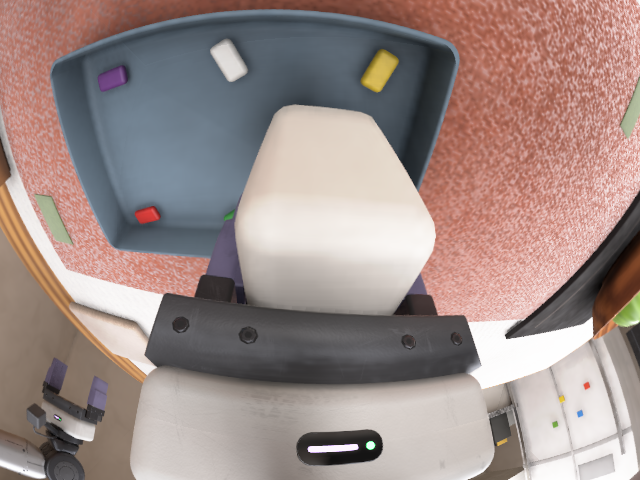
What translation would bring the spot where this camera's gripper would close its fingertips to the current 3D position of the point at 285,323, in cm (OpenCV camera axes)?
(-0.5, 2.7, -6.8)

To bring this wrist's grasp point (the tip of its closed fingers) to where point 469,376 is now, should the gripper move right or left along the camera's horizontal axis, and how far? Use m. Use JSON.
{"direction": "right", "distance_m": 0.048}

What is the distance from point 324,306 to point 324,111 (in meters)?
0.08

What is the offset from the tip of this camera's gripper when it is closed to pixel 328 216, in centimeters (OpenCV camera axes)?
(0.5, 0.1, -7.9)

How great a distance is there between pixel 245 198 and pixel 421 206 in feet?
0.13

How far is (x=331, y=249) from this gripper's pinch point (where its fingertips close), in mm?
79

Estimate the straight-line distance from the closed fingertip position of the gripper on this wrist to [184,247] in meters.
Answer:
0.10

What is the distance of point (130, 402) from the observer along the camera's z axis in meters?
1.91

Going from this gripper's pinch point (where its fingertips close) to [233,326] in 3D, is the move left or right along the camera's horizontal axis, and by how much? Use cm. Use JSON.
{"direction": "left", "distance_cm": 1.8}

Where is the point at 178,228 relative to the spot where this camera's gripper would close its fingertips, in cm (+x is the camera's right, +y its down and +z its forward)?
(-11.0, -0.3, 5.5)

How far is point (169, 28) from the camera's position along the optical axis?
0.266 ft

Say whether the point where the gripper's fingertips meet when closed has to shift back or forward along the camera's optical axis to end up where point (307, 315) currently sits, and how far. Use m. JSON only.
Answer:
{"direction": "back", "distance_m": 0.065}

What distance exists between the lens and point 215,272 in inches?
3.05

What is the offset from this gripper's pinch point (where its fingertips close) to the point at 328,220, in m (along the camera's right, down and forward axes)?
(0.005, 0.002, -0.079)

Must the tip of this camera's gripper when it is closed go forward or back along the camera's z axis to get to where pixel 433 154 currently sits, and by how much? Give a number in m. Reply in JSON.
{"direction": "forward", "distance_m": 0.026}

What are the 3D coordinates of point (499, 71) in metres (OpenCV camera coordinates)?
(0.114, -0.107, 0.112)

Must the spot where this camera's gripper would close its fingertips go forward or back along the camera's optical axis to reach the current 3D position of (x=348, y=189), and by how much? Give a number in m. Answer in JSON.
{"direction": "back", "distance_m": 0.074}

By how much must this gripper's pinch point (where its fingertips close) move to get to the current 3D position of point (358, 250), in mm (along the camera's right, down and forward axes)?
(11, 8, -78)

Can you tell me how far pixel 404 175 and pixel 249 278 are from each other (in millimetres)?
49

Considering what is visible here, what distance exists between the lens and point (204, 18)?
0.07m
